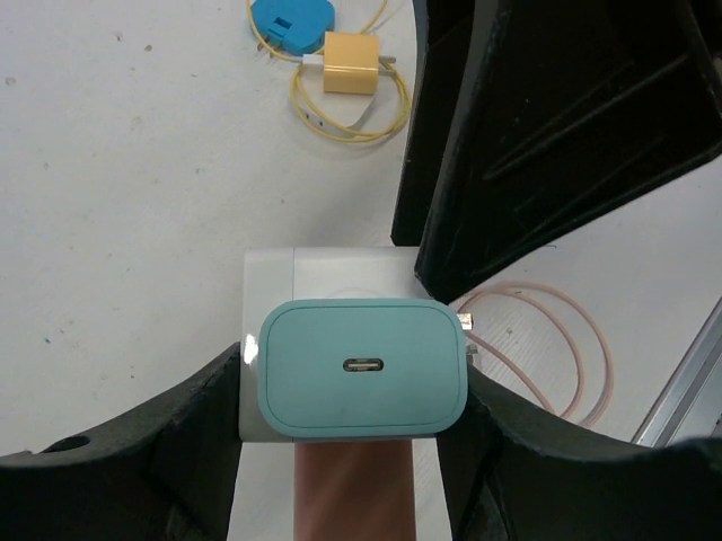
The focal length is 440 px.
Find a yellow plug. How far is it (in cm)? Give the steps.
Location: (350, 53)
Edges: (351, 34), (351, 92)
Span in the image = 92 - 34 = 58 px
Actual span ≈ 4.3 cm
Depth = focal length × actual span / span in the image = 440 × 4.3 / 58 = 32.6 cm
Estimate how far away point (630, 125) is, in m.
0.10
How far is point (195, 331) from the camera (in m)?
0.30
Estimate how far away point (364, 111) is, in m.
0.35
